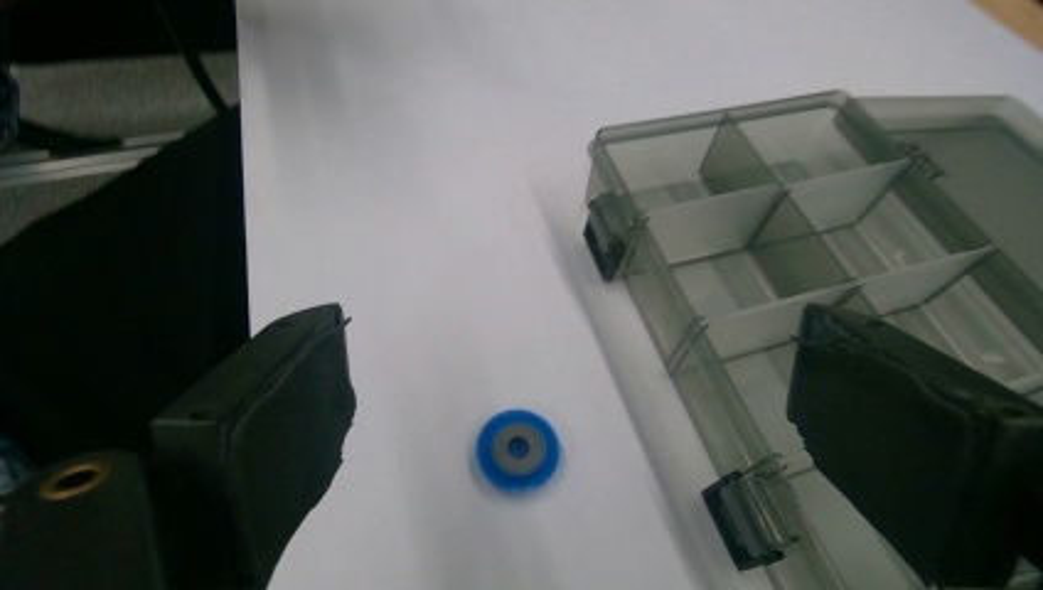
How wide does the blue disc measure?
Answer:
~2.9 centimetres
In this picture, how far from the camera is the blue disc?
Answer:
~18.6 centimetres
